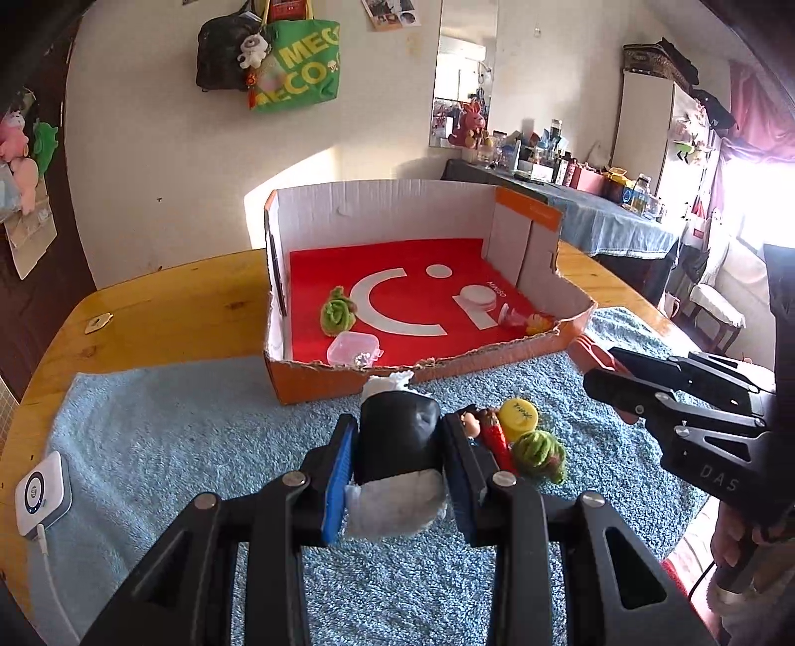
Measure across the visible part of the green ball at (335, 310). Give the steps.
Real size ≈ 3.1 cm
Edges: (323, 304), (355, 322)
Size in the image = √((355 - 323)² + (322 - 304)²) = 37 px
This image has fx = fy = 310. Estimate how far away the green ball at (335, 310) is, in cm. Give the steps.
Depth = focal length × real size / size in the image = 310 × 3.1 / 37 = 26.0 cm
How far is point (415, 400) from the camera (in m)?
0.113
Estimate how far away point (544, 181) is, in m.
1.086
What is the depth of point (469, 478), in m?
0.076
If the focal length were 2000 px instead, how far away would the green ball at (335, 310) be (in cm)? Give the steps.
Depth = focal length × real size / size in the image = 2000 × 3.1 / 37 = 167.6 cm
